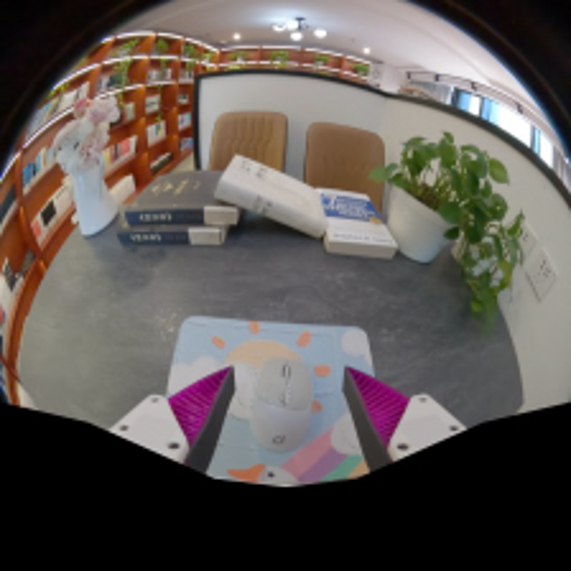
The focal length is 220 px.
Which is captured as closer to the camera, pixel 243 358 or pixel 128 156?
pixel 243 358

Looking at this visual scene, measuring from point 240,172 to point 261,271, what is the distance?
0.194 meters

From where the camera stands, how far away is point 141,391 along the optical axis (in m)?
0.206

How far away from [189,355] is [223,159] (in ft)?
3.688

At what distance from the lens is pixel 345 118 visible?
39.43 inches

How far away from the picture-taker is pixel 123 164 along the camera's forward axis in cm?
142.8

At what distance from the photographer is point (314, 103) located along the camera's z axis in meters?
0.940

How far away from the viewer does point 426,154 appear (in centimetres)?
26.9

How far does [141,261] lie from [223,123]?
1005mm

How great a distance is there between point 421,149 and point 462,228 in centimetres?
15.6

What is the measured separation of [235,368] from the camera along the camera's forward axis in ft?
0.806

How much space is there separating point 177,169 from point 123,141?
3.962 feet

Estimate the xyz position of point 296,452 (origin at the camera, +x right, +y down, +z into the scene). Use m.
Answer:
(0.011, 0.180, 0.188)

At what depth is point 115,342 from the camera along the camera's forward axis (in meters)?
0.239

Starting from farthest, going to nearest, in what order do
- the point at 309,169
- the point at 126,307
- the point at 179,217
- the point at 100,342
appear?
the point at 309,169 → the point at 179,217 → the point at 126,307 → the point at 100,342

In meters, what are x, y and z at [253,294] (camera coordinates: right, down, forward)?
(-0.047, 0.014, 0.321)

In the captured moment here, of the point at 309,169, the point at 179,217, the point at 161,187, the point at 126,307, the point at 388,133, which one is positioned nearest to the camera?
the point at 126,307

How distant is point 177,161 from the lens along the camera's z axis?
2.494 m

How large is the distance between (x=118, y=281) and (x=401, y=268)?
20.71 inches

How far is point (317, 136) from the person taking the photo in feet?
2.591

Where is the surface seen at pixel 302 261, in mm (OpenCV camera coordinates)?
(27, -40, 376)

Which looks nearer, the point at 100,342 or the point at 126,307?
the point at 100,342

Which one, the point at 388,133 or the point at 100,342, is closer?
the point at 100,342
